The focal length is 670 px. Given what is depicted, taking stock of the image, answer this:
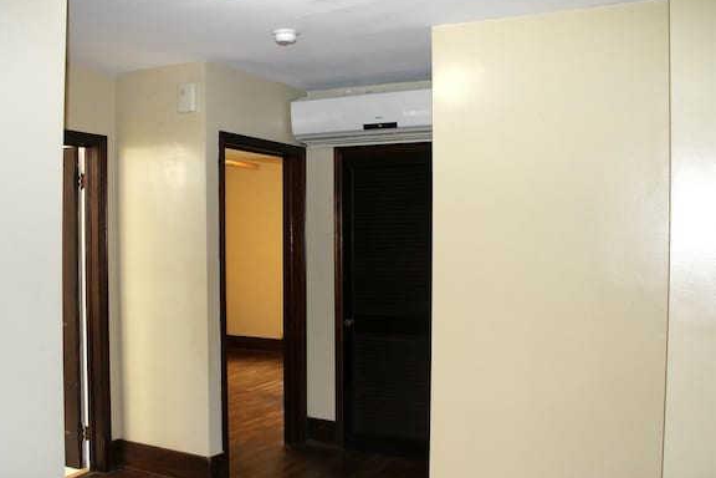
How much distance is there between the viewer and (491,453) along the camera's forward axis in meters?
3.23

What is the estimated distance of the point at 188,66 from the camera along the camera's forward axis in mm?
4030

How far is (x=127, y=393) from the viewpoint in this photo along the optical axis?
4.30m

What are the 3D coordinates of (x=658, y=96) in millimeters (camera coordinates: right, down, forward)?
(1304, -618, 2918)

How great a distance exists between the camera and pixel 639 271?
2965 millimetres

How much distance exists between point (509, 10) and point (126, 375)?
315cm

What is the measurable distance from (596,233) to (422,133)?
151cm

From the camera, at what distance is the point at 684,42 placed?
233cm

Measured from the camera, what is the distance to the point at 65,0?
173 cm

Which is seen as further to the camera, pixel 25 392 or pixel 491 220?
pixel 491 220

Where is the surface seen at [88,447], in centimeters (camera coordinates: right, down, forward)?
(-169, 131, 423)

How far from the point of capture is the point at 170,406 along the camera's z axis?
13.5 feet

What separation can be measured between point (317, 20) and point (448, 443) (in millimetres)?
2148

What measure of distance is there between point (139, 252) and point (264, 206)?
4.09m

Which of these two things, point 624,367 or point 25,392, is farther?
point 624,367

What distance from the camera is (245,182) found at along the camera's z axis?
8.39 m

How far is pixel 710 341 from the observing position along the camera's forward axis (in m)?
2.33

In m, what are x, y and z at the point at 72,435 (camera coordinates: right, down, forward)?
(-1.79, 1.23, 4.22)

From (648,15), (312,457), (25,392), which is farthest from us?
(312,457)

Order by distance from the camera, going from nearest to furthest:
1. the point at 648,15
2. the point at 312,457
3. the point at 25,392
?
the point at 25,392 → the point at 648,15 → the point at 312,457

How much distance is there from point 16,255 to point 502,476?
96.8 inches

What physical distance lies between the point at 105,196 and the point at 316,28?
6.00 ft

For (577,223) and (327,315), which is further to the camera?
(327,315)
